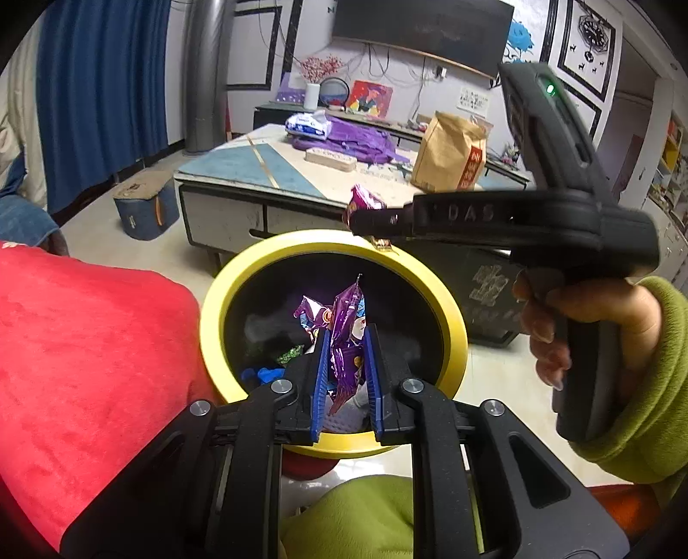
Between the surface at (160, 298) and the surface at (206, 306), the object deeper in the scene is the surface at (206, 306).
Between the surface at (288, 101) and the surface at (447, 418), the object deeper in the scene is the surface at (288, 101).
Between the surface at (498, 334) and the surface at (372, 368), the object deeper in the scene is the surface at (498, 334).
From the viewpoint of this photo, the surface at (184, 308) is 19 centimetres away.
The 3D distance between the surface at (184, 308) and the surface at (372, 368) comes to 17 centimetres.
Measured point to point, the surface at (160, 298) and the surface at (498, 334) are 98 centimetres apart.
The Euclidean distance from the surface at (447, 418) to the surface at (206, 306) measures 24 centimetres.
